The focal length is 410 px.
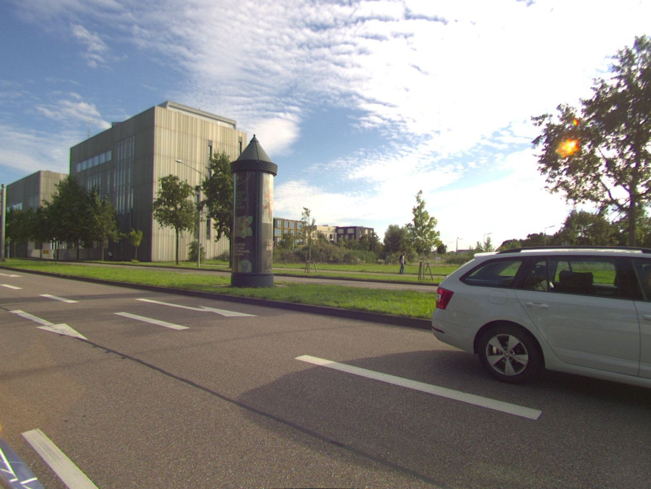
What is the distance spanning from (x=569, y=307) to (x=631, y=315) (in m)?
0.49

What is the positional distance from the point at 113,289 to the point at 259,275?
629cm

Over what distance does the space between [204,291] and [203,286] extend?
7.49 ft

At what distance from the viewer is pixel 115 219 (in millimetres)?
65224

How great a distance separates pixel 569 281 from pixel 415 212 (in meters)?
20.5

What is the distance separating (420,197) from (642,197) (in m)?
10.5

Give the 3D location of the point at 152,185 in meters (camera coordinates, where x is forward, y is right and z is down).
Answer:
(61.94, -26.71, -8.86)

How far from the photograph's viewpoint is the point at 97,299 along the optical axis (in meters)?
12.2

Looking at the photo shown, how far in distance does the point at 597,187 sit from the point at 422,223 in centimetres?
886

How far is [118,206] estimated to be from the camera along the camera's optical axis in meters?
69.7

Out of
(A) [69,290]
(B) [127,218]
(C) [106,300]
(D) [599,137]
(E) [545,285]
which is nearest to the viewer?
(E) [545,285]

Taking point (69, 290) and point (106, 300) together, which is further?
point (69, 290)

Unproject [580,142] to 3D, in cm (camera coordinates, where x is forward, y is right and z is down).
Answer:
(1971, 1223, -474)

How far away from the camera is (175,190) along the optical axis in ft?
139

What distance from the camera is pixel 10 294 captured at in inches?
540

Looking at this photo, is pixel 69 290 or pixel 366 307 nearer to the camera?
pixel 366 307

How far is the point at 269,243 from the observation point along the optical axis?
47.2ft

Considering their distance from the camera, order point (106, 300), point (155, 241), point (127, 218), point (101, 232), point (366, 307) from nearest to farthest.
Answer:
point (366, 307), point (106, 300), point (101, 232), point (155, 241), point (127, 218)

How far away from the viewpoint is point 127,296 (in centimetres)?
1317

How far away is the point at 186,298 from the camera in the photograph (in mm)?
12418

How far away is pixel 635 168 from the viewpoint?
64.6 feet

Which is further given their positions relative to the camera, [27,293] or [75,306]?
[27,293]

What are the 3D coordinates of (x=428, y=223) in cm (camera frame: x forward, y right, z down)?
(2446, 615, -126)
